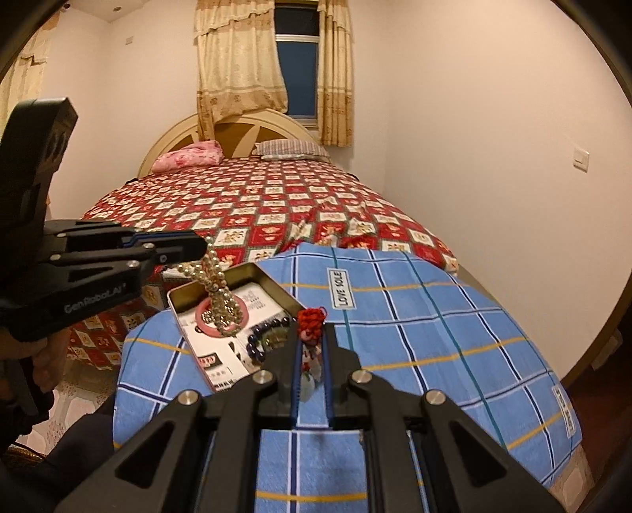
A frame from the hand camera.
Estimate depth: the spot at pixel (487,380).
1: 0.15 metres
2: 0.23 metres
2
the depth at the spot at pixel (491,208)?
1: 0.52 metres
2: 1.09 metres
2
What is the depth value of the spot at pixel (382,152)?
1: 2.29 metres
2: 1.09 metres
1
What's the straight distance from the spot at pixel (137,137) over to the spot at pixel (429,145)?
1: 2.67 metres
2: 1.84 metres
1
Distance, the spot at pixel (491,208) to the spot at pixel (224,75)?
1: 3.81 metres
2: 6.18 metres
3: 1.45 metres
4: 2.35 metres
4
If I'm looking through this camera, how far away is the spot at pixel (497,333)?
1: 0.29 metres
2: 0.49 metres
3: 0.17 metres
1
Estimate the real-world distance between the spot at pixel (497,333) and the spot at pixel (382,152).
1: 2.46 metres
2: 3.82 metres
1
